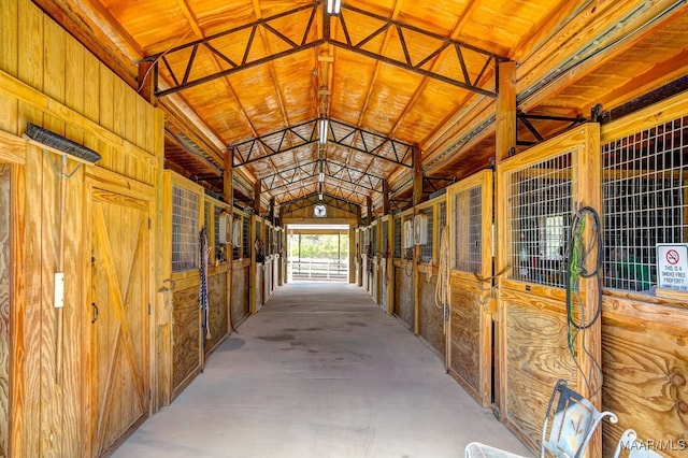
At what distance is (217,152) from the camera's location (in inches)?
281

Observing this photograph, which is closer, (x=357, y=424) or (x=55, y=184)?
(x=55, y=184)

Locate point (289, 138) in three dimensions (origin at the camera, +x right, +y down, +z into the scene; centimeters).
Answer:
(-114, -190, 869)

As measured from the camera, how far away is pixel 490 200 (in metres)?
3.74

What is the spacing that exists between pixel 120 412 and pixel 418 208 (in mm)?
4956

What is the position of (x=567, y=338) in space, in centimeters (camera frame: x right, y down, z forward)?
(137, 67, 255)

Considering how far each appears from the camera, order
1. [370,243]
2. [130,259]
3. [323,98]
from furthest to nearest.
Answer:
[370,243] → [323,98] → [130,259]

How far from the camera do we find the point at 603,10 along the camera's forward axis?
277 cm

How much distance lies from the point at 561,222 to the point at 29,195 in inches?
126

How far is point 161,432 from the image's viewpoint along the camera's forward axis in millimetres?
3199

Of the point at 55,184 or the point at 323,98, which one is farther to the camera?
the point at 323,98

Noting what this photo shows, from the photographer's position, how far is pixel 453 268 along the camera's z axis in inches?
186

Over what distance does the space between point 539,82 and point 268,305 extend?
27.1 ft

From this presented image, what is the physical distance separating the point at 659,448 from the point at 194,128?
5721mm

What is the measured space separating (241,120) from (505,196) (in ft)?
14.8

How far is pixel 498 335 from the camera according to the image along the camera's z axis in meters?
3.53

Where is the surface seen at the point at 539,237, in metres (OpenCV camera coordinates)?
(1.45, 0.06, 3.07)

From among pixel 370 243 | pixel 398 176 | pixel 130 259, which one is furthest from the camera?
pixel 370 243

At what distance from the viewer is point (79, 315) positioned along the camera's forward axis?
2.47 meters

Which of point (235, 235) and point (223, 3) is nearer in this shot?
point (223, 3)

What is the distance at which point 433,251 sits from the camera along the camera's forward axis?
230 inches

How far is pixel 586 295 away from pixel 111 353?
310cm

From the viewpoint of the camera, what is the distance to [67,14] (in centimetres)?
263
